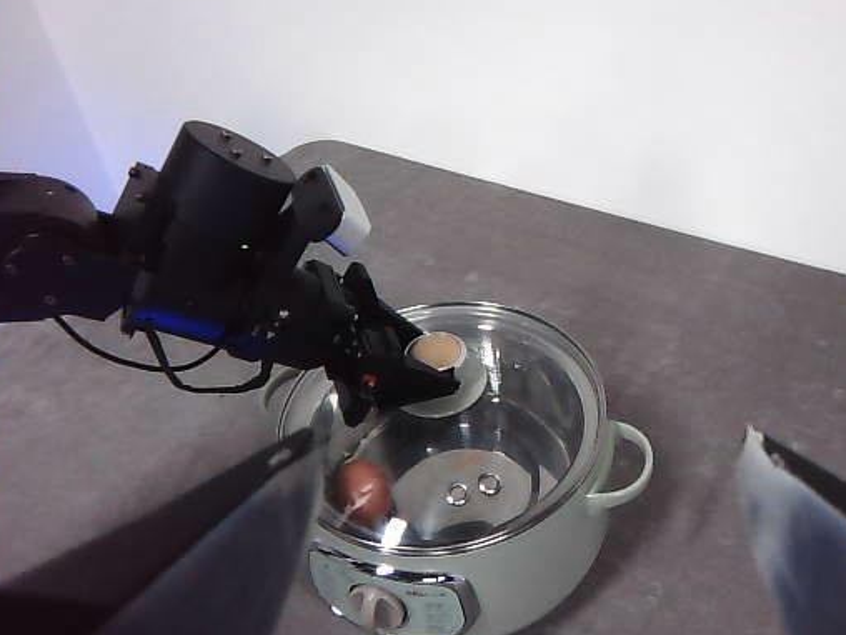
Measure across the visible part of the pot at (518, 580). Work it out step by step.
True size ≈ 24.8 cm
Opposite edges: (309, 578), (599, 373)
Size in pixels = √((599 - 309)² + (578 - 373)²) = 355 px
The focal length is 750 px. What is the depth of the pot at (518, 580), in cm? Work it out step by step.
Depth = focal length · true size / size in pixels = 750 · 24.8 / 355 = 52.4 cm
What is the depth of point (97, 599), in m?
0.07
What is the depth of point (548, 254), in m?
0.92
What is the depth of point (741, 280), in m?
0.87
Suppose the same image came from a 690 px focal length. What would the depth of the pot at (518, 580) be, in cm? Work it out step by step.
Depth = focal length · true size / size in pixels = 690 · 24.8 / 355 = 48.2 cm
